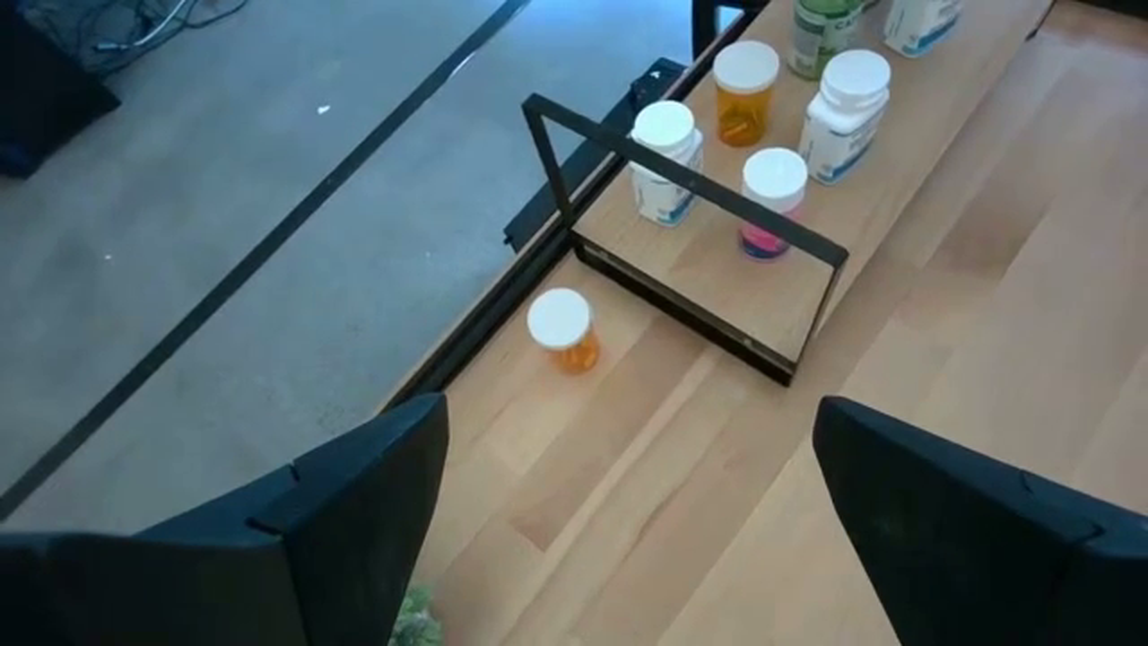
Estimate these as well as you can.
To reach the white cap @ x=560, y=307, the white bottle @ x=847, y=106 would have to move horizontally in the image, toward the left.
direction to move the pink bottle @ x=775, y=173 to reach the white cap @ x=560, y=307, left or right: left
Along the image's vertical axis, the white cap @ x=560, y=307 is displaced from the white bottle @ x=847, y=106 in this direction: down.
Along the image's vertical axis, the white cap @ x=560, y=307 is displaced from the pink bottle @ x=775, y=173 in this direction: down.
